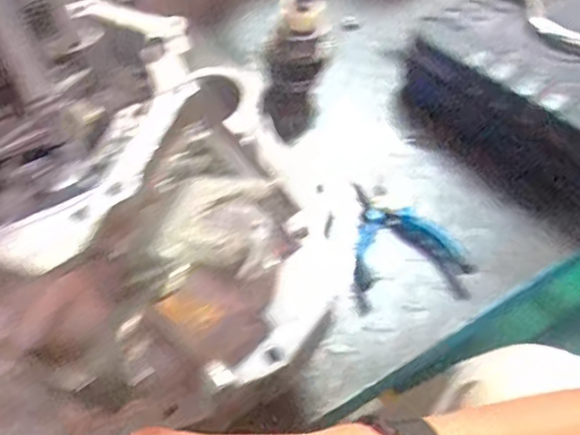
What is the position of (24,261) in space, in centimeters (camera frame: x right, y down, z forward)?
(-12.1, 2.0, 26.9)

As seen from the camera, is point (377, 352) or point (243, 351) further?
point (377, 352)

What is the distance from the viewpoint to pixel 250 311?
1.317ft

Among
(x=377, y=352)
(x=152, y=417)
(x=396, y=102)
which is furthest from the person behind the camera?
(x=396, y=102)

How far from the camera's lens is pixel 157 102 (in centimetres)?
33.0

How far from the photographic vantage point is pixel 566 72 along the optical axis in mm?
634

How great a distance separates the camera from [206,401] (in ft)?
1.250

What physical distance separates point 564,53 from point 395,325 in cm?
33.3

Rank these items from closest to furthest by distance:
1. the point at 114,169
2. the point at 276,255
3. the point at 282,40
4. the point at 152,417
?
the point at 114,169
the point at 152,417
the point at 276,255
the point at 282,40

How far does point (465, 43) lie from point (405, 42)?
7.6 cm

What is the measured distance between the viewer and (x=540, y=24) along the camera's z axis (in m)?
0.664

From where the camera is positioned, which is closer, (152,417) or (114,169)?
(114,169)

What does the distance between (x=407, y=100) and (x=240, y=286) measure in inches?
15.50

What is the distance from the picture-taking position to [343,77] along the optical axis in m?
0.753

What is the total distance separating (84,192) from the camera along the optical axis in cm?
29.8

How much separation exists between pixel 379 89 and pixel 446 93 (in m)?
0.076

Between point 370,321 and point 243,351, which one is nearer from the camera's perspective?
point 243,351

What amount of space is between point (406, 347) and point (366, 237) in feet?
0.348

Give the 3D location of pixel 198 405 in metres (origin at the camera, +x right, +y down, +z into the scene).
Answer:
(-0.058, 0.118, 0.381)

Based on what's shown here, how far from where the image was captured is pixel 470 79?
652mm

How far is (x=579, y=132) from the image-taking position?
1.902 ft

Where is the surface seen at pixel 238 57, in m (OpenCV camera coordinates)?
(-0.062, -0.190, 0.731)

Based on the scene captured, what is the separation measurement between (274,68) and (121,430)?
43.0cm
